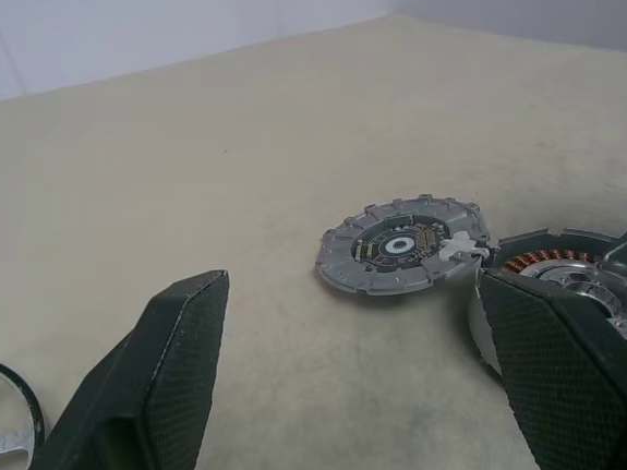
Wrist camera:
What depth would a depth sensor at the camera report for the surface at (296, 464)? Use a full sentence.
Answer:
The surface at (296, 464) lies at roughly 6.1 inches from the camera.
Please estimate how far the surface at (583, 411) lies from the surface at (257, 348). Use a full sentence.
Answer:
The surface at (257, 348) lies at a distance from the surface at (583, 411) of about 5.9 inches.
depth from camera for the surface at (144, 315)
Use a full sentence.
Answer:
In this image, the depth of the surface at (144, 315) is roughly 2.9 inches.
What is the distance between the camera and the surface at (257, 348)? Use a full sentence.
Answer:
The camera is separated from the surface at (257, 348) by 7.8 inches.
What is the Euclidean distance between the surface at (354, 257) and the surface at (250, 314)? Use a full sentence.
Answer:
Measured in 3D, the distance from the surface at (354, 257) to the surface at (250, 314) is 2.5 inches.
From the camera, how far is the surface at (135, 335)? Use a full sentence.
Answer:
The depth at the surface at (135, 335) is 2.7 inches.
